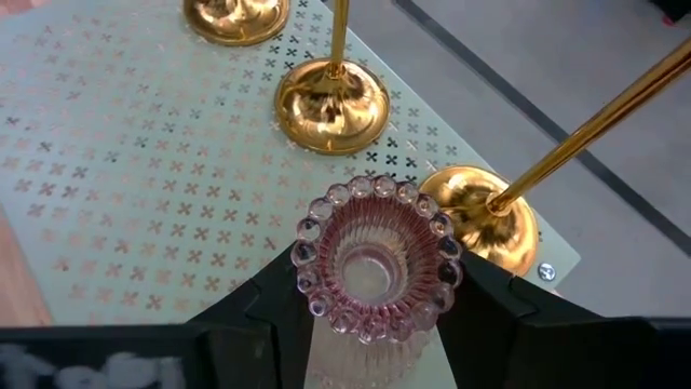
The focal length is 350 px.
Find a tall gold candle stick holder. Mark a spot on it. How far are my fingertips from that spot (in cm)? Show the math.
Where the fingertips would meet: at (377, 252), depth ≈ 10.9 cm
Tall gold candle stick holder: at (233, 22), depth ≈ 21.6 cm
Forward = object depth − fingertip depth = 21.6 − 10.9 = 10.7 cm
Right of the fingertips ≈ -7.8 cm
Down from the fingertips ≈ -12.4 cm
Distance = √(forward² + right² + down²) = √(10.7² + (-7.8)² + (-12.4)²) = 18.1 cm
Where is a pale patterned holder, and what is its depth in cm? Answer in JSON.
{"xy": [394, 226], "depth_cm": 8.0}
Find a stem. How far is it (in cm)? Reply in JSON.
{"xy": [671, 68], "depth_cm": 8.2}
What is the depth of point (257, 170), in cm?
18.7
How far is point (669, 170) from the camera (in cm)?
140.3
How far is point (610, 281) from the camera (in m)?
1.18
